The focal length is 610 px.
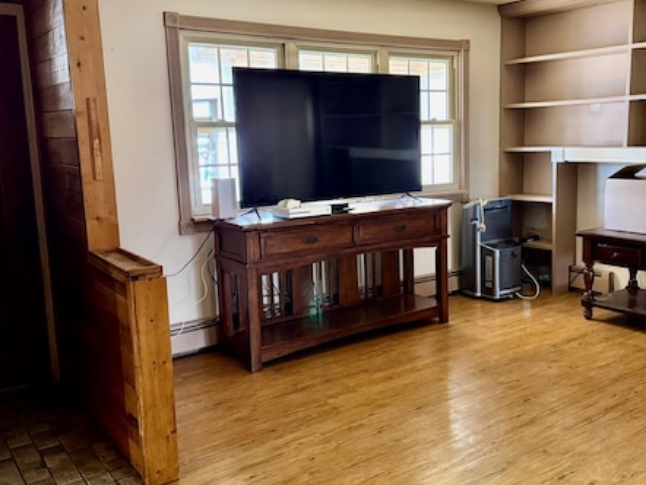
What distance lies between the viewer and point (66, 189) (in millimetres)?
3084

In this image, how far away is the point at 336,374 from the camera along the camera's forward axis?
11.6 feet

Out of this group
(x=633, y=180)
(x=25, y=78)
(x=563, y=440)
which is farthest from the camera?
(x=633, y=180)

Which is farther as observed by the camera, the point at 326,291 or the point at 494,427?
the point at 326,291

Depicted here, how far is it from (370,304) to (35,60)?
2559 millimetres

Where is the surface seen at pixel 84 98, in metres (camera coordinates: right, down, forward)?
(-1.02, -0.62, 2.71)

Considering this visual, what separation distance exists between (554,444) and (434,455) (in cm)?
53

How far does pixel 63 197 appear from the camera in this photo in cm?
317

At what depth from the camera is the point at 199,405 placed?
3242mm

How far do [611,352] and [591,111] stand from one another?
6.98ft

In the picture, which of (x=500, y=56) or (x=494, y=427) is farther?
(x=500, y=56)

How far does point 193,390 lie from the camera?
343 cm

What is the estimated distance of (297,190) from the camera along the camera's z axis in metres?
3.87

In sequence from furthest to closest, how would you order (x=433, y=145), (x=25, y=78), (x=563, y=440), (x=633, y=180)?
(x=433, y=145), (x=633, y=180), (x=25, y=78), (x=563, y=440)

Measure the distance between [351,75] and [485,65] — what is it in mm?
1640

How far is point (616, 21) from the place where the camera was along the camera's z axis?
450cm

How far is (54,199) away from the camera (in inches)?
132

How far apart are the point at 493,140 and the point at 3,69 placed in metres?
3.66

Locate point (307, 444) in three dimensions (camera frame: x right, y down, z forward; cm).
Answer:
(-6, 90, 277)

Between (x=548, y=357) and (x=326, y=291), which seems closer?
(x=548, y=357)

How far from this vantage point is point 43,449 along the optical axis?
2.86 metres

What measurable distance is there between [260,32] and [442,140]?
1.80 metres

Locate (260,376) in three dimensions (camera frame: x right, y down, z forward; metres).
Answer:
(-0.35, 0.77, 3.59)
